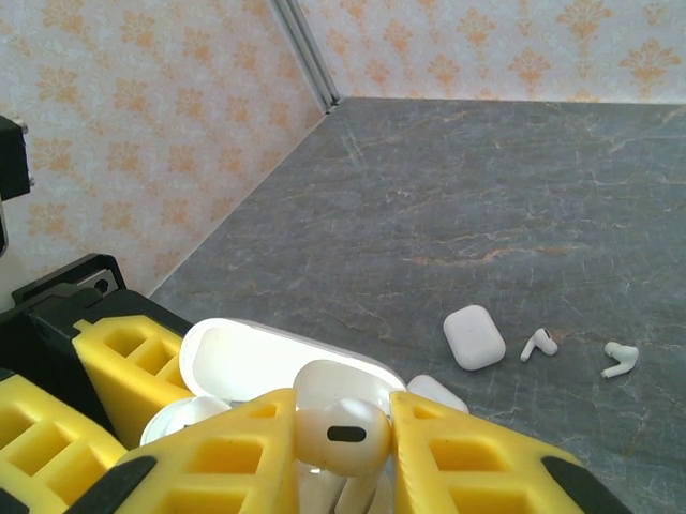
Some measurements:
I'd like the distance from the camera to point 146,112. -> About 66.6 cm.
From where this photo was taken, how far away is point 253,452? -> About 7.1 cm.
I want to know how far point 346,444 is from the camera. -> About 8.2 cm.
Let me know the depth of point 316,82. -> About 87.1 cm.
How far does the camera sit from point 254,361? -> About 10.3 cm.
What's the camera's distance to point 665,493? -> About 27.0 cm.
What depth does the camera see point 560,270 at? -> About 40.4 cm.
